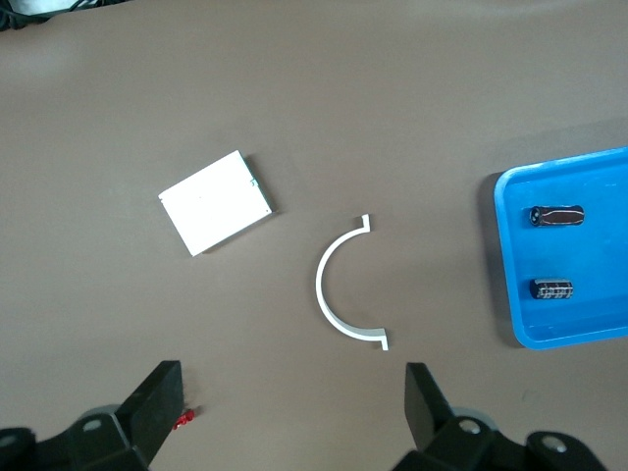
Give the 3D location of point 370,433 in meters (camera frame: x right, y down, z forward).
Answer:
(0.083, 0.301, 0.588)

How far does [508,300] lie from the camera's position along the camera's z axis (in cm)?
56.7

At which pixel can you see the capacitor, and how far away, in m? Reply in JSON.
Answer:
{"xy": [557, 214], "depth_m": 0.530}

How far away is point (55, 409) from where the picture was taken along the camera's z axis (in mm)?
598

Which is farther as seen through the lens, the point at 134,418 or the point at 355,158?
the point at 355,158

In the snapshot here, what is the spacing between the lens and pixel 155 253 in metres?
0.575

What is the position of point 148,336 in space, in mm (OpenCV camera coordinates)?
(-260, 149, 585)

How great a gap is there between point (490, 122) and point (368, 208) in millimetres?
215

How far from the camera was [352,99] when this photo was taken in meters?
0.551

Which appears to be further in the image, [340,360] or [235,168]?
[340,360]

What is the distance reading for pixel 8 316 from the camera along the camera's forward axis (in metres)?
0.588

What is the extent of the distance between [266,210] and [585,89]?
0.487m

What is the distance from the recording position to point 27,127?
566mm

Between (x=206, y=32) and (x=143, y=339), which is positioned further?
(x=143, y=339)

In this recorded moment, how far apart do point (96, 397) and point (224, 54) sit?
563 mm

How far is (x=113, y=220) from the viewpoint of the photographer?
573 millimetres

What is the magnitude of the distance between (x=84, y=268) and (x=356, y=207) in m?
0.425

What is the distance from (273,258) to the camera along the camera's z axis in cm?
57.1
